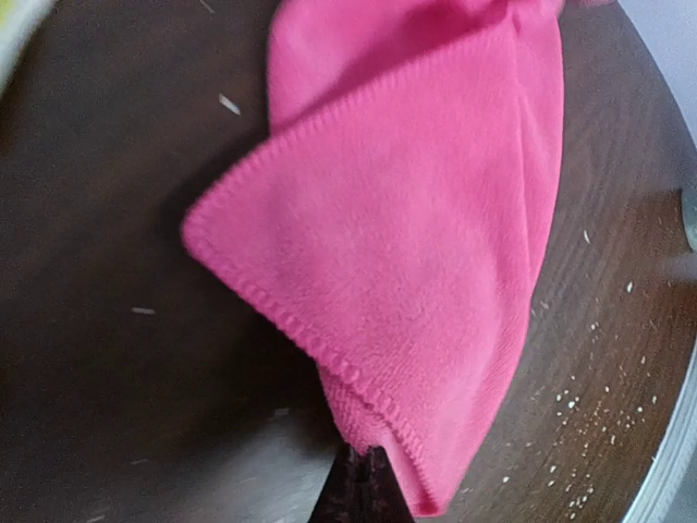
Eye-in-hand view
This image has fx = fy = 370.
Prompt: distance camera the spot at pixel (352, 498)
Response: 6.8 cm

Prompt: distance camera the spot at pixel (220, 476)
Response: 11.0 cm

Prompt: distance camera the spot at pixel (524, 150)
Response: 16.5 cm

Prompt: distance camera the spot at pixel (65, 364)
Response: 9.3 cm

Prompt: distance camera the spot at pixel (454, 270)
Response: 13.9 cm

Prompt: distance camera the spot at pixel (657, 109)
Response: 28.5 cm

